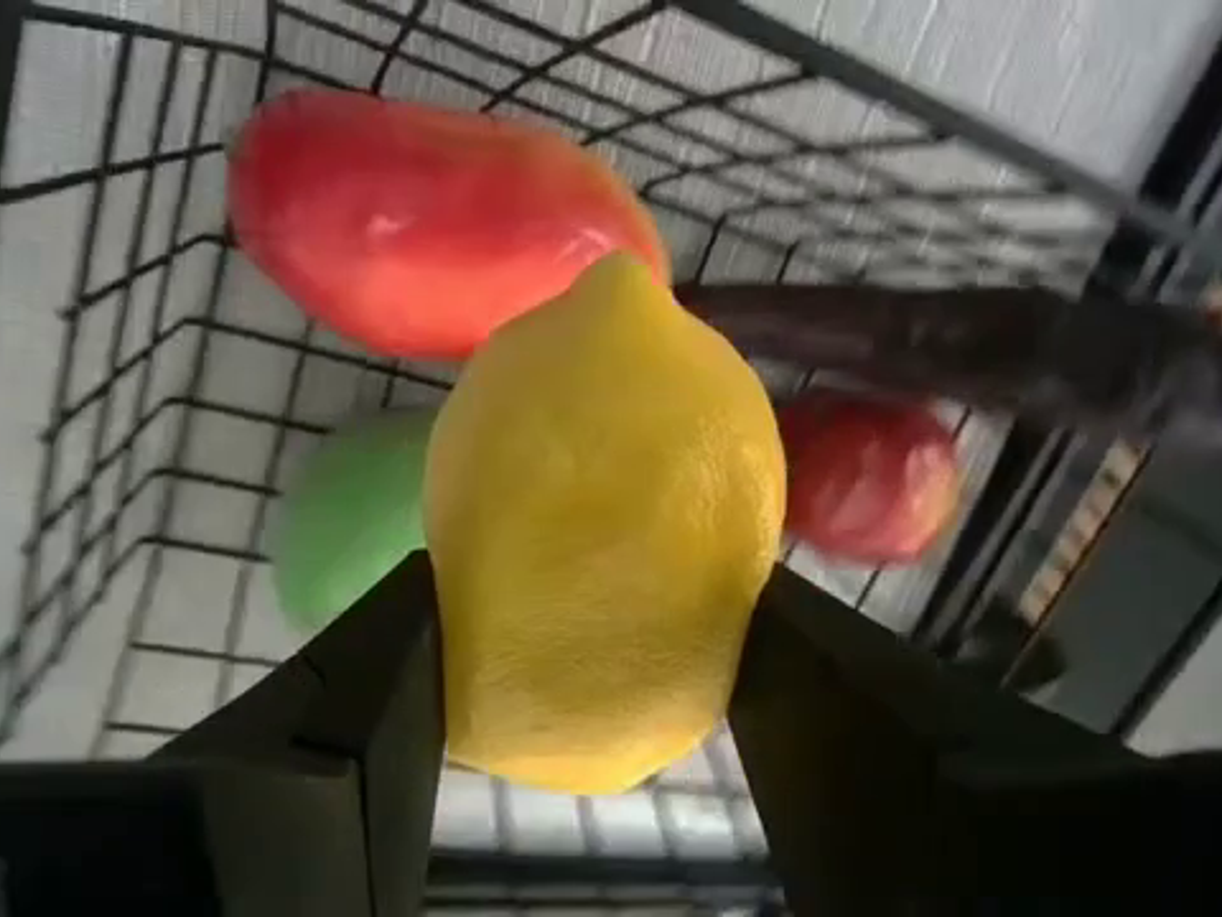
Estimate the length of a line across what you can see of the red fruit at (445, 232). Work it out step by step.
Actual size ≈ 5.9 cm
Edge pixels: (424, 359), (466, 113)
Size in pixels = √((466 - 424)² + (359 - 113)²) = 250 px
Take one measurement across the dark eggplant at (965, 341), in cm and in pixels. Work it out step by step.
Actual size ≈ 3.1 cm
Edge pixels: (959, 401), (972, 287)
Size in pixels = √((972 - 959)² + (401 - 287)²) = 115 px
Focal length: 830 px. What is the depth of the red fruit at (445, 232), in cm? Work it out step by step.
Distance from the camera = focal length · actual size / size in pixels = 830 · 5.9 / 250 = 19.6 cm
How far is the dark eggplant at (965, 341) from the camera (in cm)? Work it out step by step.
Distance from the camera = focal length · actual size / size in pixels = 830 · 3.1 / 115 = 22.4 cm
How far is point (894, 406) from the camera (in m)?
0.248
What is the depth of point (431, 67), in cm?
22.8
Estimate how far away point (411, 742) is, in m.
0.077
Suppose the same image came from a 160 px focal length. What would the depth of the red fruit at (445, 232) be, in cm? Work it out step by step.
Distance from the camera = focal length · actual size / size in pixels = 160 · 5.9 / 250 = 3.8 cm
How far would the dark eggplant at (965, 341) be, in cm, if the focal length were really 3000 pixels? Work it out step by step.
Distance from the camera = focal length · actual size / size in pixels = 3000 · 3.1 / 115 = 80.9 cm
